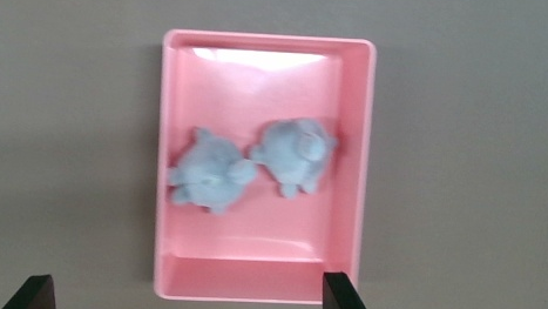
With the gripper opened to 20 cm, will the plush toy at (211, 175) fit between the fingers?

Yes.

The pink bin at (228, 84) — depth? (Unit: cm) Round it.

62 cm.

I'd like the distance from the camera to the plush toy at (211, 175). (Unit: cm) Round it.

56 cm.

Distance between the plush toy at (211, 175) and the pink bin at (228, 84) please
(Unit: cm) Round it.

13 cm.

